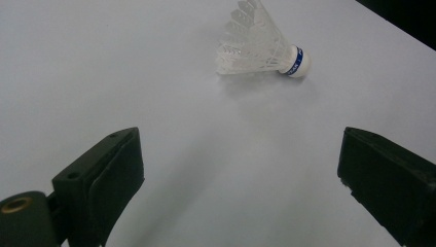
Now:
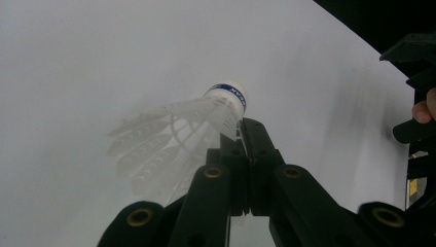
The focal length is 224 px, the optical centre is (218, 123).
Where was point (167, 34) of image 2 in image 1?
[230, 82]
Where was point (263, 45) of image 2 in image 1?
[346, 96]
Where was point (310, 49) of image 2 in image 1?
[409, 101]
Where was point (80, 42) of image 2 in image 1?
[138, 93]
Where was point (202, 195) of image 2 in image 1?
on the gripper
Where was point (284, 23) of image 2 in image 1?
[373, 66]
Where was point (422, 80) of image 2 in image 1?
moved
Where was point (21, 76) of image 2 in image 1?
[76, 131]
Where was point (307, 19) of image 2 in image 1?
[405, 60]
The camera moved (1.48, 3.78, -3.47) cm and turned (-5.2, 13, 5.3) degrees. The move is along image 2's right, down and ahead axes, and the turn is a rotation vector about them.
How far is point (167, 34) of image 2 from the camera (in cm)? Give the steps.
Same point in image 1: (230, 82)
Lens distortion: small
Corrected for the turn = (230, 82) rotated by (5.2, -13, -5.3) degrees = (174, 61)
Shift in y = 61 - 34 = 27 px
Pixels from centre = 61 - 123 = -62 px
Depth = (focal length * move down - pixels from centre * move ahead) / shift = (224 * 3.78 - (-62) * (-3.47)) / 27 = (846.72 - 215.14) / 27 = 631.58 / 27 = 23.4 cm
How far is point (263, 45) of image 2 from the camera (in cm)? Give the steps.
Same point in image 1: (346, 96)
Lens distortion: small
Corrected for the turn = (346, 96) rotated by (5.2, -13, -5.3) degrees = (283, 70)
Shift in y = 70 - 45 = 25 px
Pixels from centre = 70 - 123 = -53 px
Depth = (focal length * move down - pixels from centre * move ahead) / shift = (224 * 3.78 - (-53) * (-3.47)) / 25 = (846.72 - 183.91) / 25 = 662.81 / 25 = 26.5 cm
